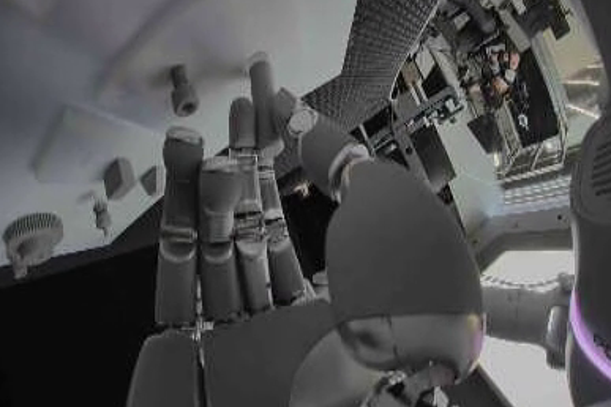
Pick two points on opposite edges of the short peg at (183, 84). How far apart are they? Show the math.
Real span ≈ 2.2 cm
Endpoints: (182, 65), (185, 115)
Span in the image = √((185 - 182)² + (115 - 65)²) = 50 px
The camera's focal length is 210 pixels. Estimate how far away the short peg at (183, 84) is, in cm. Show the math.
Depth = focal length · real span / span in the image = 210 · 2.2 / 50 = 9.2 cm
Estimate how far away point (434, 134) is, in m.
1.18
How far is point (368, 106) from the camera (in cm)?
45.4
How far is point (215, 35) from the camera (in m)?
0.09
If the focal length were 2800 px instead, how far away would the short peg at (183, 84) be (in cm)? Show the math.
Depth = focal length · real span / span in the image = 2800 · 2.2 / 50 = 123.2 cm
